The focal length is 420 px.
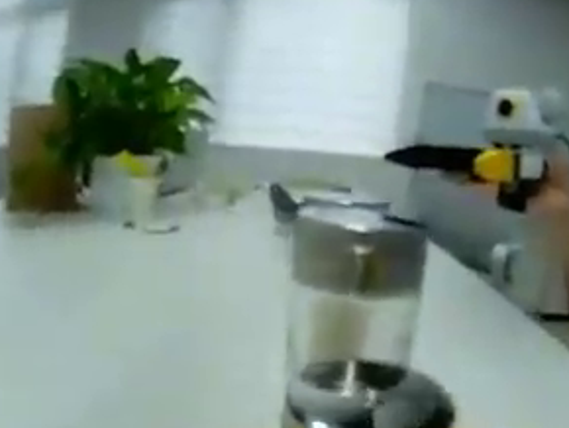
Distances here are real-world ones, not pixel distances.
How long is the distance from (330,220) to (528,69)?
2.732m

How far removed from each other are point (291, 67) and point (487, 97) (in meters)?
1.155

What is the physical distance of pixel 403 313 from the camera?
15.3cm

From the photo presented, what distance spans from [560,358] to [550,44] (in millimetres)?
2723

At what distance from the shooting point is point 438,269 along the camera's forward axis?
57.8 centimetres

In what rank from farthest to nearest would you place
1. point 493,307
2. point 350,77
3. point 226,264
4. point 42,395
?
point 350,77 > point 226,264 > point 493,307 > point 42,395

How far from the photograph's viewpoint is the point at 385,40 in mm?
2304

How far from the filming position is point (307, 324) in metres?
0.153

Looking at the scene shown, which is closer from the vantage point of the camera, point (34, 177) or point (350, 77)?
point (34, 177)

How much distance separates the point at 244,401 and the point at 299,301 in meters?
0.116

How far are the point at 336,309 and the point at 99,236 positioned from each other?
0.628m

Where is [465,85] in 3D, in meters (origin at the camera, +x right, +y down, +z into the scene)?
(1.080, -0.825, 2.272)

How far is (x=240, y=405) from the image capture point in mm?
229

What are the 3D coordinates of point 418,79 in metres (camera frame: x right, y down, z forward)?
(0.782, -0.836, 2.309)

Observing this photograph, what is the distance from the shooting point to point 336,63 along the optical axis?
2.358m

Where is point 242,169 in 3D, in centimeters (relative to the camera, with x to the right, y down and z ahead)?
(-25.7, -26.6, 246.2)

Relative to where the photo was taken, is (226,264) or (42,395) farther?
(226,264)

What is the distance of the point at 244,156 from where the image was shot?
245.0cm

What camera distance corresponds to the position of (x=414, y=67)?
2303 mm

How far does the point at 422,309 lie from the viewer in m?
0.407

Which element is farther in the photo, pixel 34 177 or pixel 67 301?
pixel 34 177

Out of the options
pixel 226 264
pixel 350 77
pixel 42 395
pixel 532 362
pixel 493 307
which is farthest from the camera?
pixel 350 77

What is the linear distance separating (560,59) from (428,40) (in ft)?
3.073
